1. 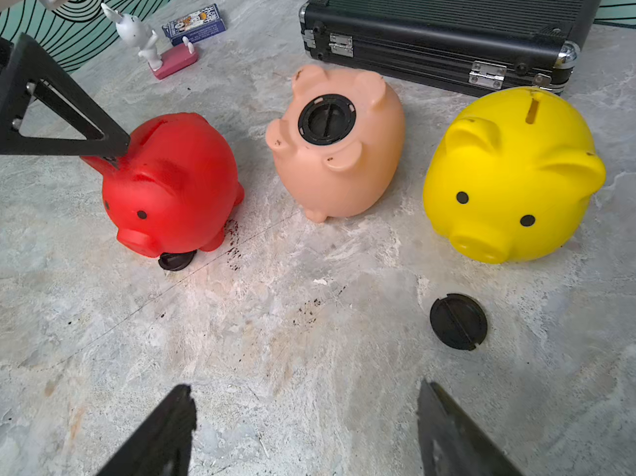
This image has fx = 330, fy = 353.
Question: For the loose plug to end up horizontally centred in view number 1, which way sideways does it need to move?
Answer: left

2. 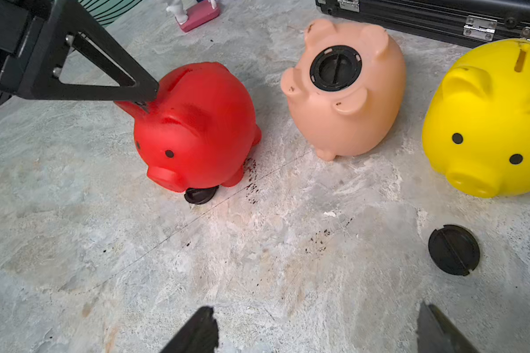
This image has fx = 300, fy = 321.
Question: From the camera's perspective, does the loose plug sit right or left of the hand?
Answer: right

